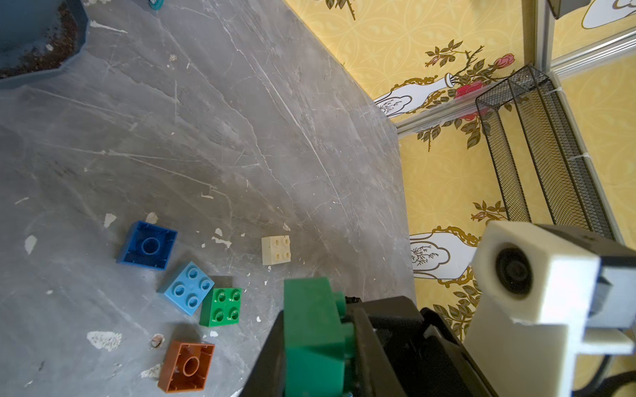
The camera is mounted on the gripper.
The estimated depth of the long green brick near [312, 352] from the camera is 7.4 cm.
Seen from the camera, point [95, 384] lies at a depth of 17.5 cm.
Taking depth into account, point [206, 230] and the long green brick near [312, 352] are 21.6 cm apart.
